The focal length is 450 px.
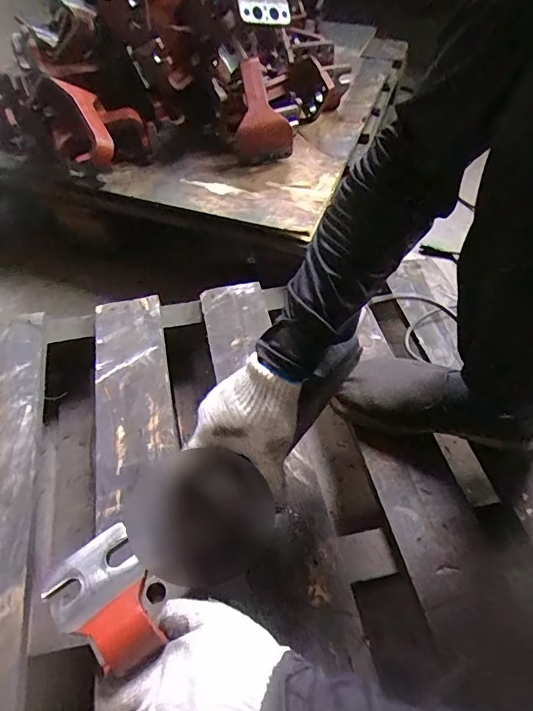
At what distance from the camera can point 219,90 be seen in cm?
79.2

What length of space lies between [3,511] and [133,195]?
1.805 feet

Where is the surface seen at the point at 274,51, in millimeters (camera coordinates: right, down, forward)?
(15, -611, 914)

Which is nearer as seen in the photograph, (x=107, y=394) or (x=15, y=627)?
(x=15, y=627)

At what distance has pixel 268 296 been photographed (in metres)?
0.73

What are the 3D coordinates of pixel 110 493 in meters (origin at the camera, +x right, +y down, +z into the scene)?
(-0.184, 0.163, 0.537)

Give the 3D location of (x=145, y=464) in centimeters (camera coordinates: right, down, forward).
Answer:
(-14.8, 13.4, 55.7)

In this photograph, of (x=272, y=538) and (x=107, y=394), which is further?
(x=107, y=394)

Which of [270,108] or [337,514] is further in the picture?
[270,108]

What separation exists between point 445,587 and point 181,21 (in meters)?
0.93

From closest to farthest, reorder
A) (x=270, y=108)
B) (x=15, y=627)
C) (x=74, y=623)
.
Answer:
(x=74, y=623) < (x=15, y=627) < (x=270, y=108)

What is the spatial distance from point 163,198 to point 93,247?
227mm

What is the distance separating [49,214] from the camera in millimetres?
878

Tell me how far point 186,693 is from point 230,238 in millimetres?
669

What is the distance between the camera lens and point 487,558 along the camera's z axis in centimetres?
51.0

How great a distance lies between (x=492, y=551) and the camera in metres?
0.51

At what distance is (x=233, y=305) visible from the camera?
0.72 metres

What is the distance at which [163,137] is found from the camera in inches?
32.95

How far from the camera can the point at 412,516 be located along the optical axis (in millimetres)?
538

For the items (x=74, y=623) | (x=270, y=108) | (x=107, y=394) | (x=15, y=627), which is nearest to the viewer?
(x=74, y=623)

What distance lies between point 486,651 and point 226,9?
1.01 m

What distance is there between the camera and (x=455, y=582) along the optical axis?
504 mm

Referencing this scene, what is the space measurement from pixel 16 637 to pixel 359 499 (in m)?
0.44
